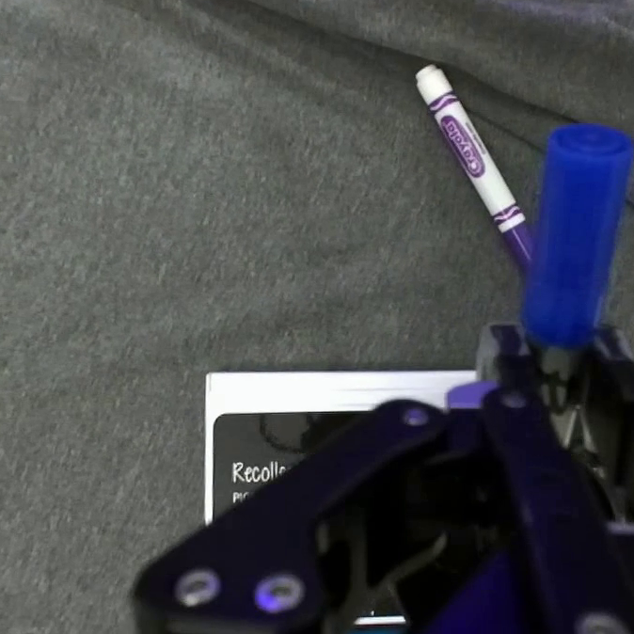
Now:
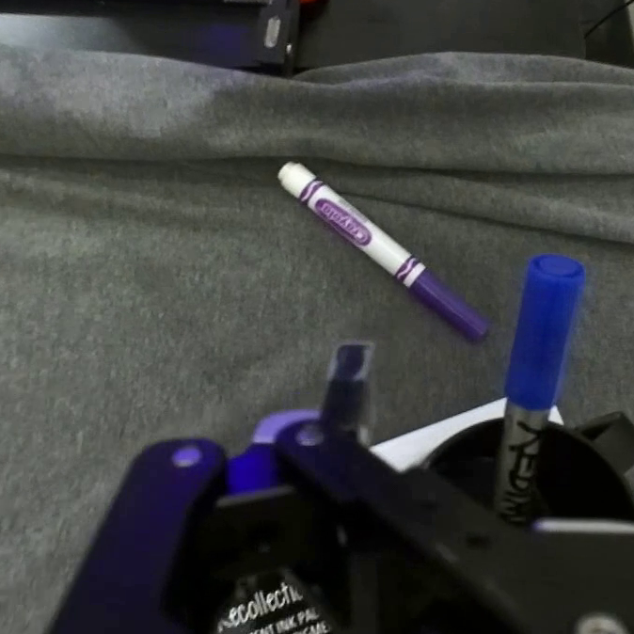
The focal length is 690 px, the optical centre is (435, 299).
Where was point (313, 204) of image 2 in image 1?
[440, 118]
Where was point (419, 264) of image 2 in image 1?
[519, 214]
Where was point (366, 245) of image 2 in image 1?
[476, 178]
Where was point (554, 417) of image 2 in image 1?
hidden
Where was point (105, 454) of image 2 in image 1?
[181, 293]
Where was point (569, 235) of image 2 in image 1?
out of view
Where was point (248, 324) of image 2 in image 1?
[340, 216]
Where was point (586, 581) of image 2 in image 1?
on the gripper
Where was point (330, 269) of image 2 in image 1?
[434, 187]
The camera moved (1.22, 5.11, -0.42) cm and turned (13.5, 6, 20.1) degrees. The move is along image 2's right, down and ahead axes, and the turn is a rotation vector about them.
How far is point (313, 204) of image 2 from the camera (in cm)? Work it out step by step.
Match in image 1: (440, 118)
Lens distortion: small
Corrected for the turn = (440, 118) rotated by (-13.5, -6, -20.1) degrees = (336, 302)
Disparity in y = 302 - 204 = 98 px
Pixels from centre = 302 - 299 = 3 px
Depth = (focal length * move down - pixels from centre * move ahead) / disparity = (690 * 5.11 - 3 * (-0.42)) / 98 = (3525.9 - (-1.26)) / 98 = 3527.16 / 98 = 36.0 cm
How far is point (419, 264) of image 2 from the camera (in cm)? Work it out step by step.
Match in image 1: (519, 214)
Lens distortion: small
Corrected for the turn = (519, 214) rotated by (-13.5, -6, -20.1) degrees = (442, 363)
Disparity in y = 363 - 264 = 99 px
Pixels from centre = 363 - 299 = 64 px
Depth = (focal length * move down - pixels from centre * move ahead) / disparity = (690 * 5.11 - 64 * (-0.42)) / 99 = (3525.9 - (-26.88)) / 99 = 3552.78 / 99 = 35.9 cm
